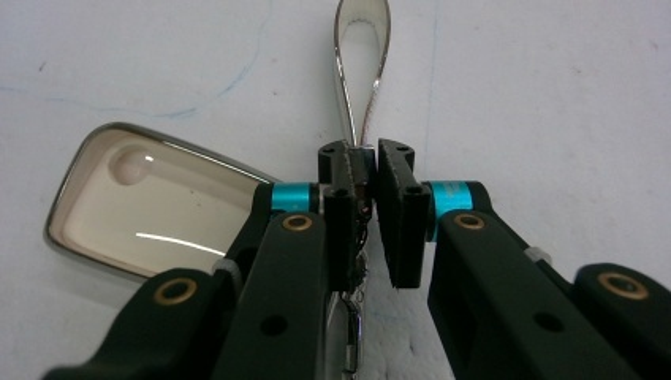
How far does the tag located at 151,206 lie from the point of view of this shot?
4.2 inches
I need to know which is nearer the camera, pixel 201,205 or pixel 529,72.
pixel 201,205
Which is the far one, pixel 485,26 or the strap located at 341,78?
pixel 485,26
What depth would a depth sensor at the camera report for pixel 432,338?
3.8 inches
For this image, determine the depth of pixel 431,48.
5.6 inches
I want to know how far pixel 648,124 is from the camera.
5.3 inches
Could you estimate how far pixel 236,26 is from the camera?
5.5 inches
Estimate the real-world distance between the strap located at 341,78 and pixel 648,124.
4.8 inches
